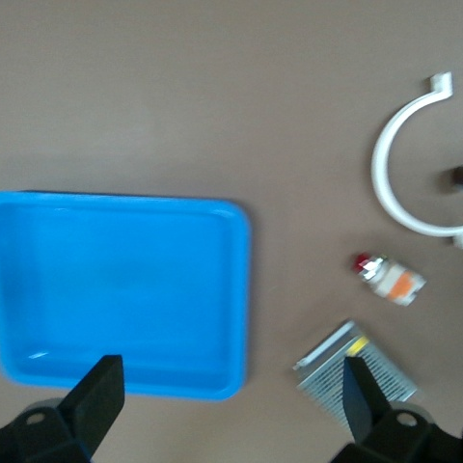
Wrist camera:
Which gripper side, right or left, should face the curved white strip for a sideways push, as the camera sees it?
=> Right.
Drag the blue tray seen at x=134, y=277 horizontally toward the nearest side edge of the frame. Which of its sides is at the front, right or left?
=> Left.
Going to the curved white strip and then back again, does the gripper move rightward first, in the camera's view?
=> Yes.
